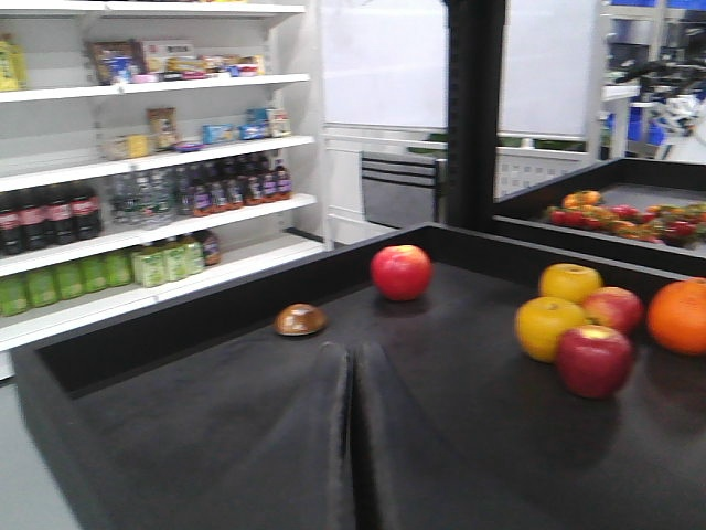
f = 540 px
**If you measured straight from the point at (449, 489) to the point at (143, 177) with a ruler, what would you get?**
about 2509 mm

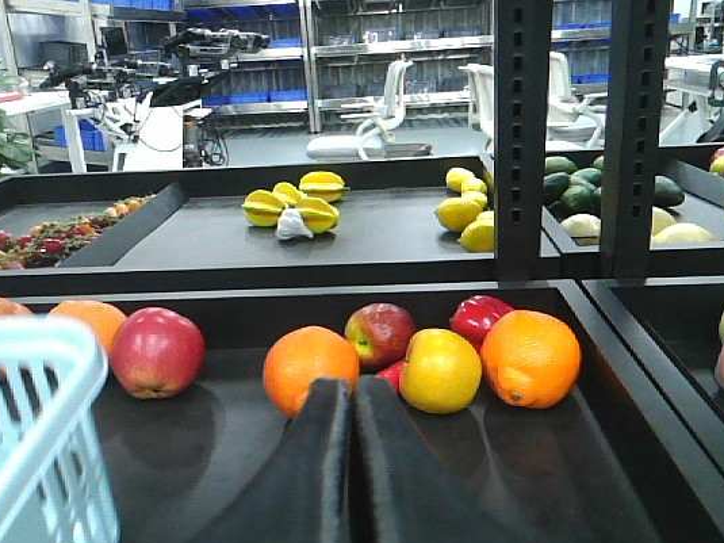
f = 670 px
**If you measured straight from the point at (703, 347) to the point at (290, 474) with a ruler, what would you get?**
about 782 mm

